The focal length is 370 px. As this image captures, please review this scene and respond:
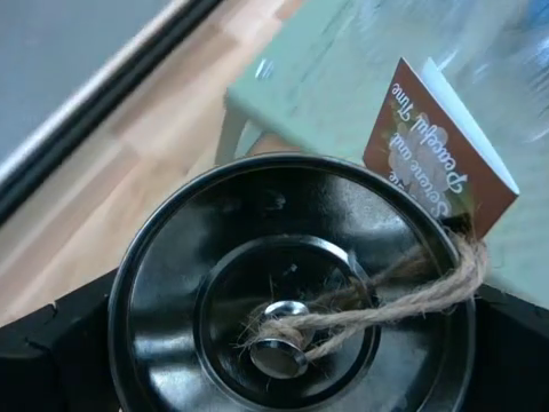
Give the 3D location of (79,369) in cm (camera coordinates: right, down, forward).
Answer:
(-3.6, 3.0, 6.5)

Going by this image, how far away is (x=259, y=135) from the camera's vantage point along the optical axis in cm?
23.8

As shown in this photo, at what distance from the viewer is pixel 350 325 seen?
3.01 inches

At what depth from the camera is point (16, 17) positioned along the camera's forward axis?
3.915 feet

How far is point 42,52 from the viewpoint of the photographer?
1.17 m

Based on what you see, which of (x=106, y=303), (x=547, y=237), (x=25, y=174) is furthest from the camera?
(x=25, y=174)

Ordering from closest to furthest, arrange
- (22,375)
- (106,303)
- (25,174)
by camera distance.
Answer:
(22,375)
(106,303)
(25,174)

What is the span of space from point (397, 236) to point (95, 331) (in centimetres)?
6.5

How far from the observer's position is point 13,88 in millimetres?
1106

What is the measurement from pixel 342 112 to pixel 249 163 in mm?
166

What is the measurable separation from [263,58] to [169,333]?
19.3 centimetres

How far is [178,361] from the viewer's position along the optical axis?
0.260 feet

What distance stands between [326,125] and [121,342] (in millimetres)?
182

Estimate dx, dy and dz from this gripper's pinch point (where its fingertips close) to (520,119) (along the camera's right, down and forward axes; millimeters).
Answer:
(158, -76, 142)

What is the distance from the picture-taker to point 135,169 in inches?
13.86

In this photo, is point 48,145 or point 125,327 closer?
point 125,327

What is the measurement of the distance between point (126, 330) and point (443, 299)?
6.5cm

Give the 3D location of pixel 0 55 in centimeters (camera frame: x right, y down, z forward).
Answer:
(-89.2, -49.1, 113.8)

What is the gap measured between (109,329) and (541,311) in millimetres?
86

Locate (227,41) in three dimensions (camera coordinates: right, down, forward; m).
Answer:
(-0.054, -0.184, 0.412)

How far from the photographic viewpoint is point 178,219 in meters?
0.08

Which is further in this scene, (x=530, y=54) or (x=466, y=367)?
(x=530, y=54)

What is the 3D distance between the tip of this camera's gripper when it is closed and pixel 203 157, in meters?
0.28

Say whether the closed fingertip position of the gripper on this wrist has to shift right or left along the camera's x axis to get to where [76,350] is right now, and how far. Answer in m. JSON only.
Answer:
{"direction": "left", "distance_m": 0.038}

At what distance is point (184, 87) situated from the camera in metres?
0.39

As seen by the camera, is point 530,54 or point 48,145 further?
point 48,145

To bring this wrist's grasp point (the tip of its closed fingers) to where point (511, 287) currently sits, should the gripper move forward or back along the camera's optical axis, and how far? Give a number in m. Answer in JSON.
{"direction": "forward", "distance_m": 0.111}
